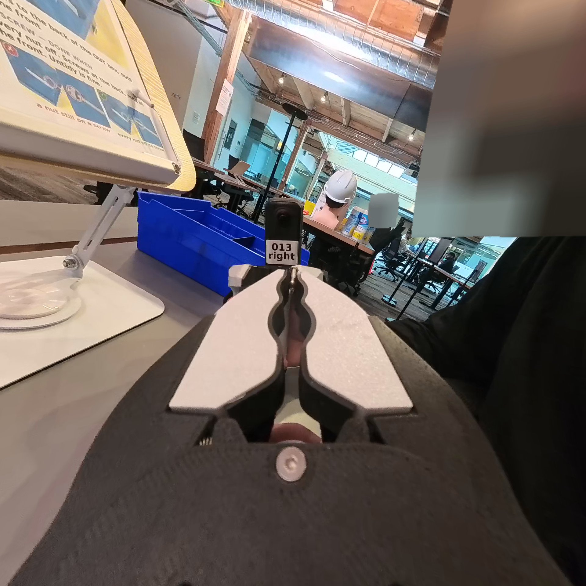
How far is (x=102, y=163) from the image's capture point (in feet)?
0.66

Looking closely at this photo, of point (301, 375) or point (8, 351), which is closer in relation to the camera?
point (301, 375)

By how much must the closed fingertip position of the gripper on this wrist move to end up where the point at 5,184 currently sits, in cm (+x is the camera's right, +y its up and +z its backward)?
(-232.3, 86.7, -184.5)

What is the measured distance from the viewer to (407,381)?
7.0 centimetres

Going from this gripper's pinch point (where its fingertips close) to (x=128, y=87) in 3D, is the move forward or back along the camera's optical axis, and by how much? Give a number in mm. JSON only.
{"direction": "forward", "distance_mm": 118}

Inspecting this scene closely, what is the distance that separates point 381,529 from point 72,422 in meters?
0.23

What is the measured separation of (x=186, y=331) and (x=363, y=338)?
0.28m

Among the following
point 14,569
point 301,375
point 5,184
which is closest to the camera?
point 301,375

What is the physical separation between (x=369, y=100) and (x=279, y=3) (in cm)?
162.7

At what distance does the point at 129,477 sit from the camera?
5.0 centimetres

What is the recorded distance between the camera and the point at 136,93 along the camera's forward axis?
0.860 feet

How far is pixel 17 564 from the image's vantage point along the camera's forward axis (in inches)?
4.73

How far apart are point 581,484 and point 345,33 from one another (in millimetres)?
4341

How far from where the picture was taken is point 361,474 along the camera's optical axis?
0.05 metres

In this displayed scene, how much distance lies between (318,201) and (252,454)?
1977 millimetres

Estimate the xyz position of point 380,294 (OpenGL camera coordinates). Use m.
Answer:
(1.485, -0.034, -4.161)

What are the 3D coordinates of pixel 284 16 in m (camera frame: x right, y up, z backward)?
(-0.101, 3.462, -3.073)

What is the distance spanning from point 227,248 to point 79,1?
277mm

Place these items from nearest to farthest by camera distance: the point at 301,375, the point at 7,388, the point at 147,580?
the point at 147,580 → the point at 301,375 → the point at 7,388

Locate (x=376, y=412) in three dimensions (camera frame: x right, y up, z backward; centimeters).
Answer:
(2.1, -3.0, -6.2)

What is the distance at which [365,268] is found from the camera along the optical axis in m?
2.26

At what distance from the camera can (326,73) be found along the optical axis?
3698 millimetres

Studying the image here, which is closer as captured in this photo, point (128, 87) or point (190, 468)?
point (190, 468)

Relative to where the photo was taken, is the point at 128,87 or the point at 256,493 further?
the point at 128,87

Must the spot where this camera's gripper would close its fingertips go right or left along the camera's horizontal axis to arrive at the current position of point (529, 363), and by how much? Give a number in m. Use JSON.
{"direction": "right", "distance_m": 0.227}

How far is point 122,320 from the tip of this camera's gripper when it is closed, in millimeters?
244

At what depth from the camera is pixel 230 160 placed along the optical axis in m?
4.22
